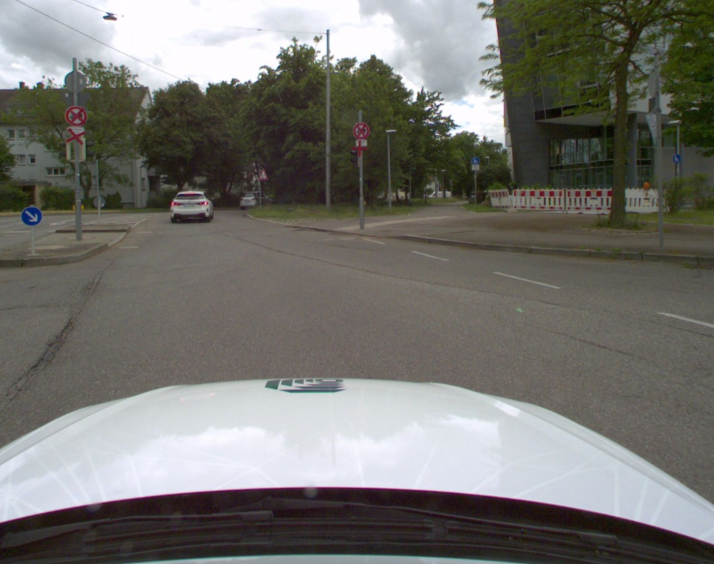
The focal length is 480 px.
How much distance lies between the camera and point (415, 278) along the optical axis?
8.10 metres

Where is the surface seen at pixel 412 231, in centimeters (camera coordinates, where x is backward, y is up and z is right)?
(-1528, 160, 166)

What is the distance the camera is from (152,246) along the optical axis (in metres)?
12.4

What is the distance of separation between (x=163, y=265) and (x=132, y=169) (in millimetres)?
46008

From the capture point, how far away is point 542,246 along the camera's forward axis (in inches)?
462

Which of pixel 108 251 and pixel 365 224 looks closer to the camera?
pixel 108 251

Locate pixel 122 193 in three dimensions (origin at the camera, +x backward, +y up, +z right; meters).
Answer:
(-49.00, 9.39, -25.99)

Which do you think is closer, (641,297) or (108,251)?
(641,297)

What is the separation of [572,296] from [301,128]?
972 inches

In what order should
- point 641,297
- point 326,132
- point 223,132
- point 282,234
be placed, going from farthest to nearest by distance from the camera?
point 223,132 → point 326,132 → point 282,234 → point 641,297

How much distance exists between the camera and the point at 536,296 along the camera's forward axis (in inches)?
272

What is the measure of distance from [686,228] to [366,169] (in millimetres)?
14571

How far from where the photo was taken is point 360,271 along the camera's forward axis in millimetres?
8757

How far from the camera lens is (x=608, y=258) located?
417 inches

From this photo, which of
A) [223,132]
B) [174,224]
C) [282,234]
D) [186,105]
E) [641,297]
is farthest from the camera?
[223,132]

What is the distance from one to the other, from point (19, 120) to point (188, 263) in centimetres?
4309

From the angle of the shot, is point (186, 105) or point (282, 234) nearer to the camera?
point (282, 234)

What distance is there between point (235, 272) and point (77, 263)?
12.4 ft

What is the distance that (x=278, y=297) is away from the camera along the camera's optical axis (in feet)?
21.8

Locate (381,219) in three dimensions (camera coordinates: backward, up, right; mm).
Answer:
(-19874, 2605, 920)

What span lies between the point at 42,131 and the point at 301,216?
106ft

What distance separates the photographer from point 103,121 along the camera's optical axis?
3857 centimetres

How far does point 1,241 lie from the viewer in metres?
13.1
